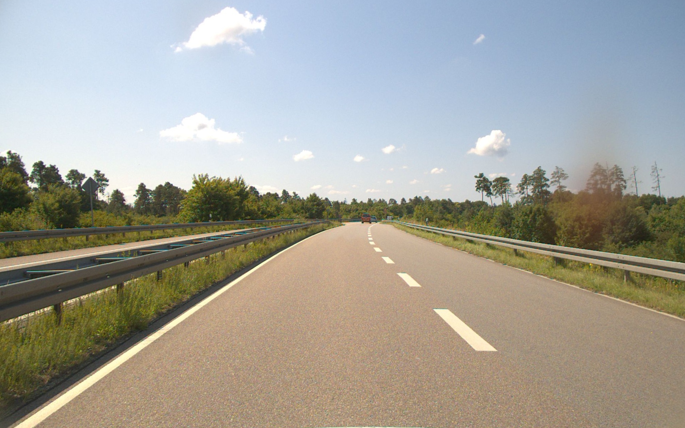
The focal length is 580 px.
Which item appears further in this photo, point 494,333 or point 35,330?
point 494,333

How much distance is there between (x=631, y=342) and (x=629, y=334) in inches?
21.0

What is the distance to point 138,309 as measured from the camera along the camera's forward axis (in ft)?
24.8

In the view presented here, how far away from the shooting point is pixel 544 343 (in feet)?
23.7

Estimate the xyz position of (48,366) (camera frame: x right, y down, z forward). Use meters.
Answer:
(-2.73, 1.35, 5.43)

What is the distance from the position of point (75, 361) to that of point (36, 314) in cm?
60

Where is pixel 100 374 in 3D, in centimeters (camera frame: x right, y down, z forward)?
(-229, 144, 555)

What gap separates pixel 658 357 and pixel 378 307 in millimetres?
4406

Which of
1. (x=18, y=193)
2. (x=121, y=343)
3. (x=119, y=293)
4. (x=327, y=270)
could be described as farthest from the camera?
(x=18, y=193)

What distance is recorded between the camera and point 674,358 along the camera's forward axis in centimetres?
655

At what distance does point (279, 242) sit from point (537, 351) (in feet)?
66.4

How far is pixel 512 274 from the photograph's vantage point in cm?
1594

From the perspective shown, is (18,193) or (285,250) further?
(18,193)

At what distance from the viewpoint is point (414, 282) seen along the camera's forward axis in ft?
43.8

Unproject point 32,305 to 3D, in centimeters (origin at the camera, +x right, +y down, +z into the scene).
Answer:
(-292, 82, 551)

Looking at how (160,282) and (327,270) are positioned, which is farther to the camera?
(327,270)

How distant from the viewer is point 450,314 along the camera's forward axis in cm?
915

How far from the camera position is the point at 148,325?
7609 mm

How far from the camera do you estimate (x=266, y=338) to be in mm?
7207

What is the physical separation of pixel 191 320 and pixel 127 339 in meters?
1.49

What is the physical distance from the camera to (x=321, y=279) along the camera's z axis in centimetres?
1388

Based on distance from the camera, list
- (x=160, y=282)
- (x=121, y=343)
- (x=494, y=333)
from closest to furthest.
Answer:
1. (x=121, y=343)
2. (x=494, y=333)
3. (x=160, y=282)

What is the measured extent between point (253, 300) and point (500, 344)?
4906 mm
